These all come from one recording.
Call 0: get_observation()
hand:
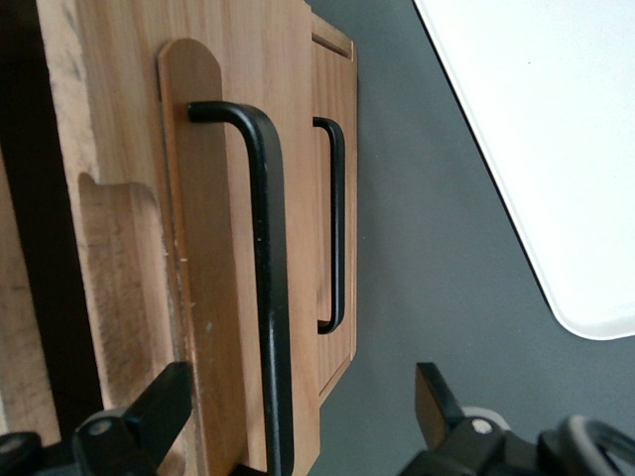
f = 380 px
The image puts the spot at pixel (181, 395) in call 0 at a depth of thirteen centimetres.
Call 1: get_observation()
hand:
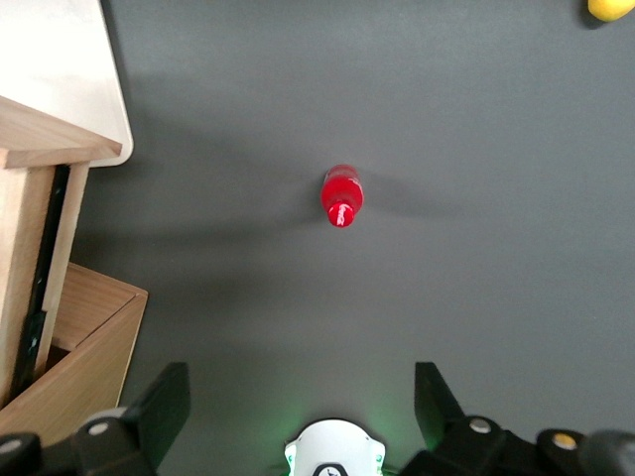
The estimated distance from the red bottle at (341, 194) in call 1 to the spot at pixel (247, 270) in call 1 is twenty-seven centimetres.
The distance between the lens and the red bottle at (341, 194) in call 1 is forty-two centimetres.
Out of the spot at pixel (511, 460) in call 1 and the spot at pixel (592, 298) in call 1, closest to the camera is the spot at pixel (511, 460) in call 1.
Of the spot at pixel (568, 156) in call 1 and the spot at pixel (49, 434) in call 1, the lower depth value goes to the spot at pixel (49, 434) in call 1.
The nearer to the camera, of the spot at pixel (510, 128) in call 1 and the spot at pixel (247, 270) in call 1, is the spot at pixel (510, 128) in call 1.
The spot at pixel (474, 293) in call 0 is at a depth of thirty-nine centimetres.
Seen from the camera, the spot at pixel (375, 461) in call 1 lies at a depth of sixty-seven centimetres.
